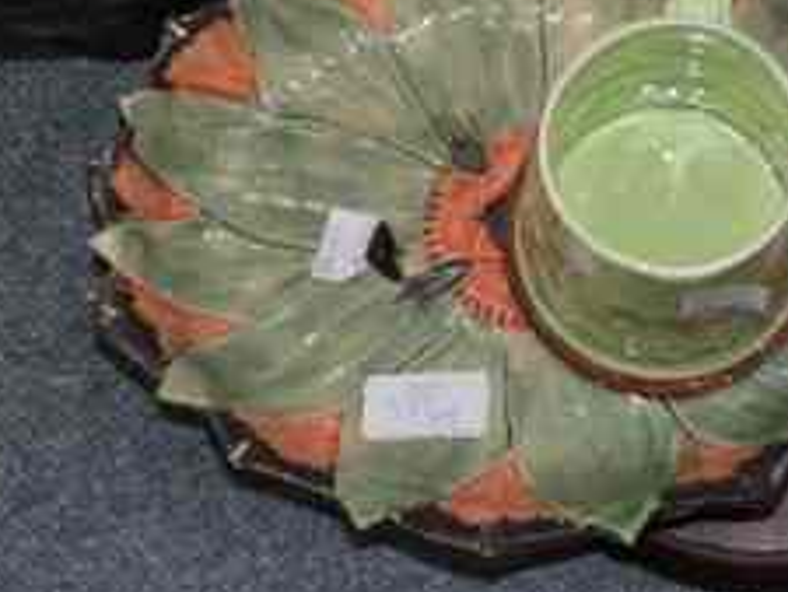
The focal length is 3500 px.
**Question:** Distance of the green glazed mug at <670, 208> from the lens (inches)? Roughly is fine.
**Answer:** 44 in

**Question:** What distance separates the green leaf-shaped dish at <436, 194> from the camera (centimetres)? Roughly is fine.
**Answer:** 117 cm

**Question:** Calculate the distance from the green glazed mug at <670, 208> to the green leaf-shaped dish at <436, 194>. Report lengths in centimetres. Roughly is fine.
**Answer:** 9 cm

